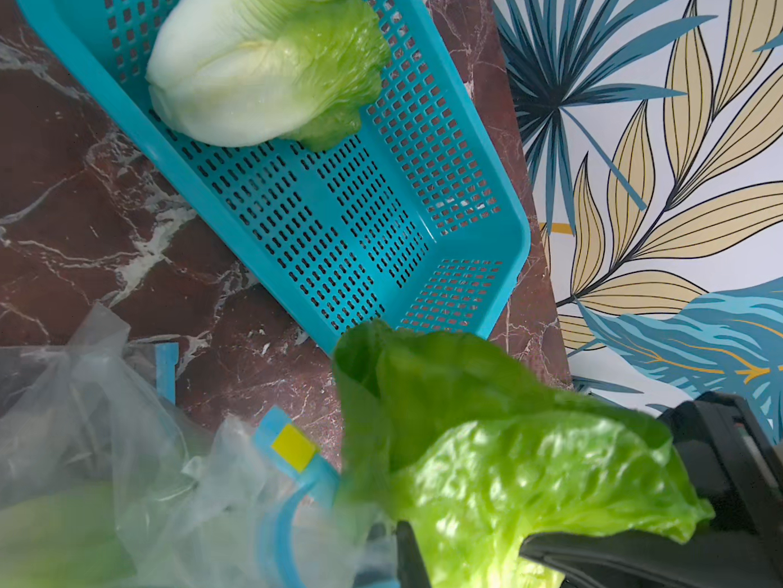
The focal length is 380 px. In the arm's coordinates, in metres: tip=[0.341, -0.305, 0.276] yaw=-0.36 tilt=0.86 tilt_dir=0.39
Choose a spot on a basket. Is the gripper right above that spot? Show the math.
Basket: at (381, 226)
Spot straight below the gripper: (176, 413)
Gap right in the picture ≈ 0.195 m
Gap up in the picture ≈ 0.173 m
Picture right, in the arm's axes = (cos(yaw), sin(yaw)) = (cos(-0.36), sin(-0.36)) = (0.936, -0.352)
Picture up, in the arm's axes = (-sin(yaw), cos(yaw)) = (0.352, 0.936)
Move = gap right × picture right + gap up × picture up = 0.195 × (0.936, -0.352) + 0.173 × (0.352, 0.936) = (0.243, 0.093) m
New position = tip + move = (0.341, -0.305) + (0.243, 0.093) = (0.584, -0.212) m
Distance to move = √(0.243² + 0.093²) = 0.260 m
Lined up (within 0.02 m)? 0.260 ≥ 0.02, so no
